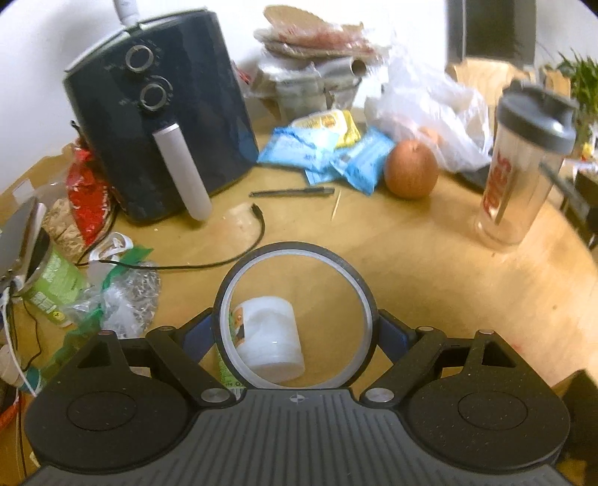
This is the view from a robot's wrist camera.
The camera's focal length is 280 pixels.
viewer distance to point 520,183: 0.204 m
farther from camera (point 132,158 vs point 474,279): point 132,158
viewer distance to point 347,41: 0.339 m
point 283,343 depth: 0.199 m
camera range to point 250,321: 0.213 m
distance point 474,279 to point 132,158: 0.451 m
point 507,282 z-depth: 0.247 m
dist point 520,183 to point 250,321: 0.286 m
